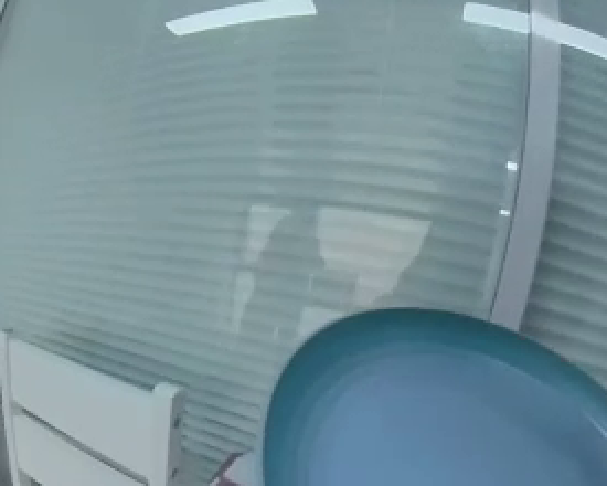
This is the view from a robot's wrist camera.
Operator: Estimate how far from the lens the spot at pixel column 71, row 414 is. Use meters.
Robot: 0.317 m
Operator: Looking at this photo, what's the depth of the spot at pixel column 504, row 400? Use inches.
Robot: 6.8 in
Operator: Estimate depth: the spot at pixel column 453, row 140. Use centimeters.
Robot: 35.1 cm
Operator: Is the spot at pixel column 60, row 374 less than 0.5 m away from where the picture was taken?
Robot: Yes
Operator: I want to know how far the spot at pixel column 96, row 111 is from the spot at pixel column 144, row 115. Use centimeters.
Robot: 10.8 cm
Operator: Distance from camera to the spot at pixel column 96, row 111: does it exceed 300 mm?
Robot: Yes
